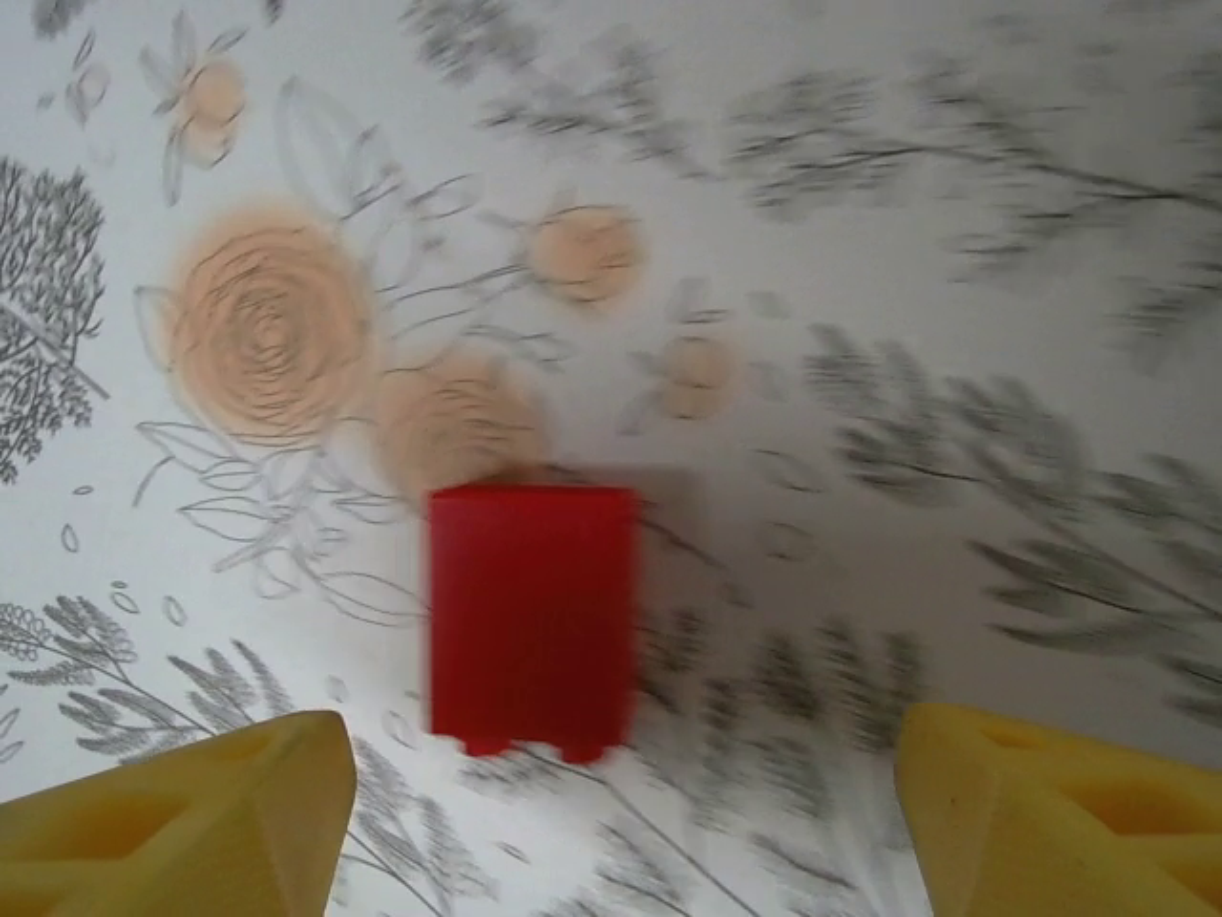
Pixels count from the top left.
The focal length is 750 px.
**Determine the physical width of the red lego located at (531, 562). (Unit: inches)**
1.2 inches

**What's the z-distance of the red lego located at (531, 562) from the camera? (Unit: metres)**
0.110 metres

